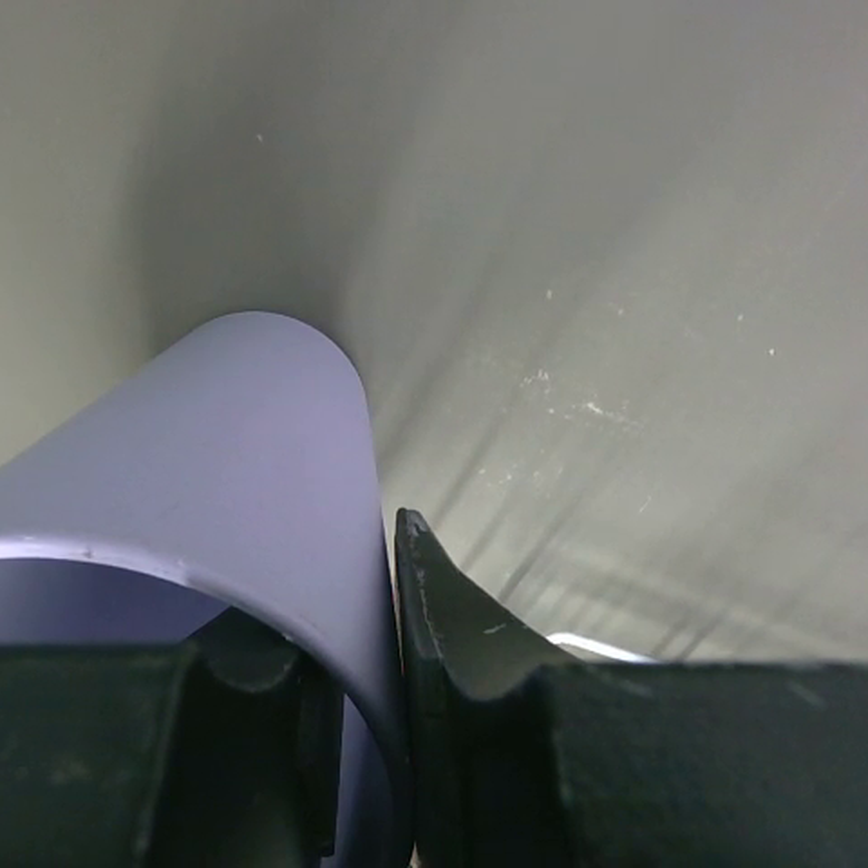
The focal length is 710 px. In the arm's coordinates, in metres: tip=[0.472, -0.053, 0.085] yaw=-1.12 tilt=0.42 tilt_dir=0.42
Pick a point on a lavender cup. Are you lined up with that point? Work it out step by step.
Lavender cup: at (234, 471)
Where the gripper would land: (371, 431)
Offset right in the picture ≈ -0.021 m
Offset up in the picture ≈ 0.030 m (measured in the arm's xy plane; from this camera angle, the point appears below the landing spot)
Picture right, in the arm's axes = (cos(yaw), sin(yaw)) = (cos(-1.12), sin(-1.12)) = (0.436, -0.900)
Picture up, in the arm's axes = (-sin(yaw), cos(yaw)) = (0.900, 0.436)
Move = offset right × picture right + offset up × picture up = -0.021 × (0.436, -0.900) + 0.030 × (0.900, 0.436) = (0.018, 0.032) m
New position = tip + move = (0.472, -0.053) + (0.018, 0.032) = (0.490, -0.021) m
Distance to move = √(0.018² + 0.032²) = 0.037 m
Lined up (within 0.02 m)? 0.037 ≥ 0.02, so no
